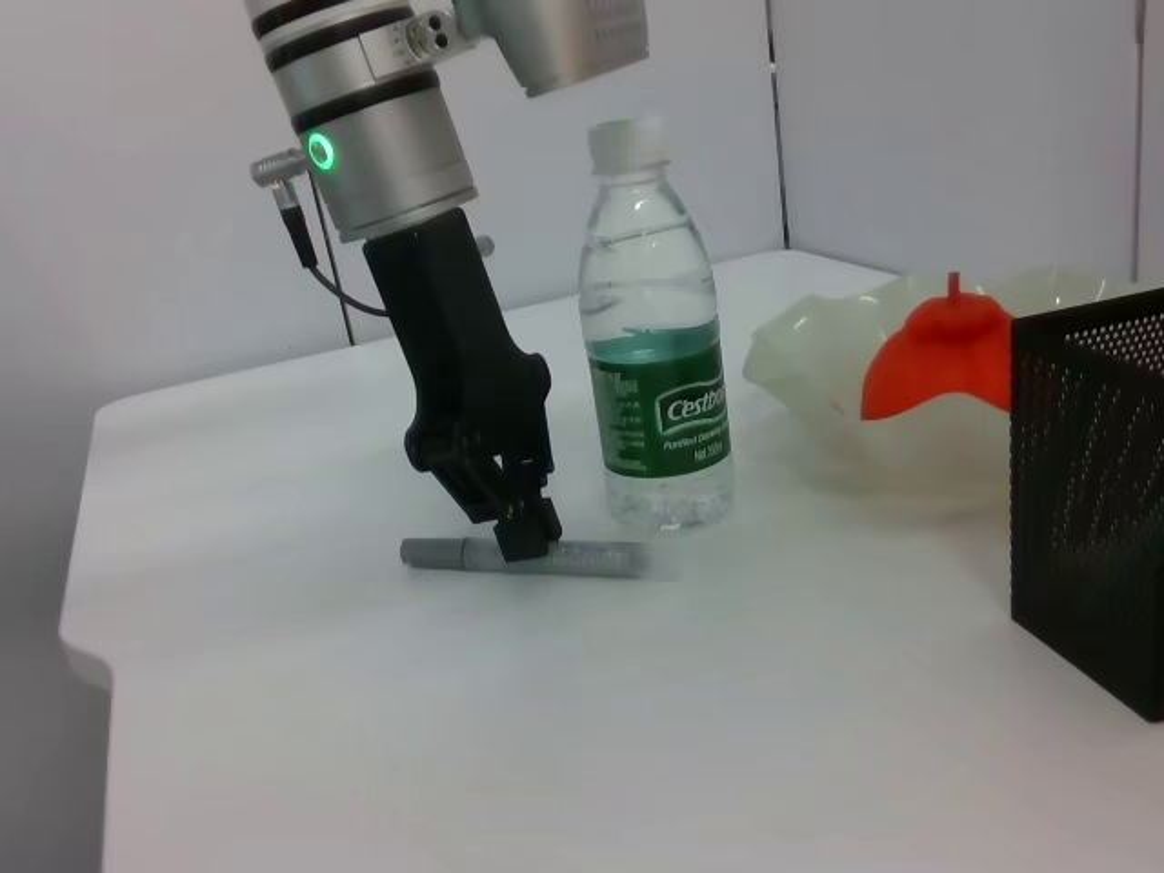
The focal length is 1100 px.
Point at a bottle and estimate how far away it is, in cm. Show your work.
Position in the image: (648, 282)
Edge pixels: (629, 120), (672, 530)
Apparent span = √((672 - 629)² + (530 - 120)²) = 412 px
Physical span ≈ 17.7 cm
Distance = focal length × physical span / apparent span = 1100 × 17.7 / 412 = 47.3 cm
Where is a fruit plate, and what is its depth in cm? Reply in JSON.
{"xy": [810, 359], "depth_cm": 58.0}
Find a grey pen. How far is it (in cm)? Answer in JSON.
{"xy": [466, 555], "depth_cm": 49.4}
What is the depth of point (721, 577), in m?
0.45
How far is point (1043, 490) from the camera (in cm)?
35.4
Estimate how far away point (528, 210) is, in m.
0.92
